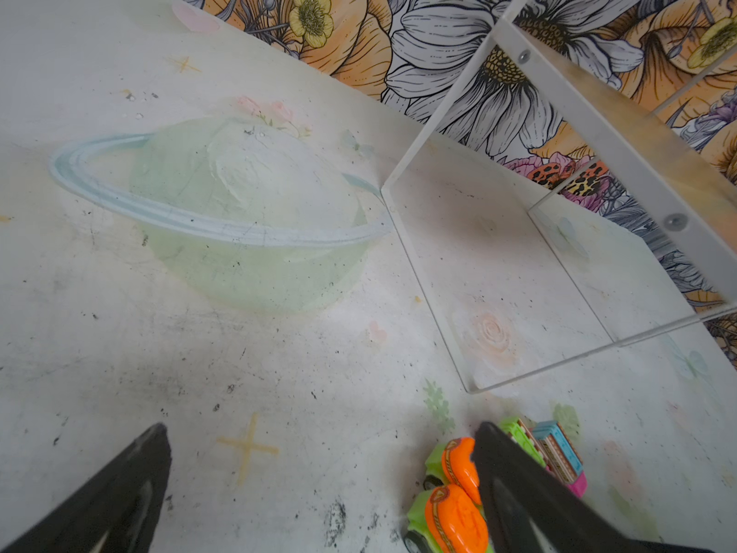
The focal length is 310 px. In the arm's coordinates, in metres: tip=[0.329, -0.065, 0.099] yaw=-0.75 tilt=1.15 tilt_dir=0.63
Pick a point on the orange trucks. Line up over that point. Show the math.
Orange trucks: pixel (457, 498)
Spot straight below the gripper: (251, 475)
Gap right in the picture ≈ 0.099 m
Gap up in the picture ≈ -0.008 m
Picture right, in the arm's axes = (cos(yaw), sin(yaw)) = (cos(-0.75), sin(-0.75)) = (0.732, -0.682)
Picture up, in the arm's axes = (-sin(yaw), cos(yaw)) = (0.682, 0.732)
Move = gap right · picture right + gap up · picture up = 0.099 · (0.732, -0.682) + (-0.008) · (0.682, 0.732) = (0.067, -0.073) m
New position = tip + move = (0.329, -0.065) + (0.067, -0.073) = (0.396, -0.138) m
Distance to move = √(0.067² + (-0.073)²) = 0.099 m
Lined up before moving (within 0.02 m)? 0.099 ≥ 0.02, so no
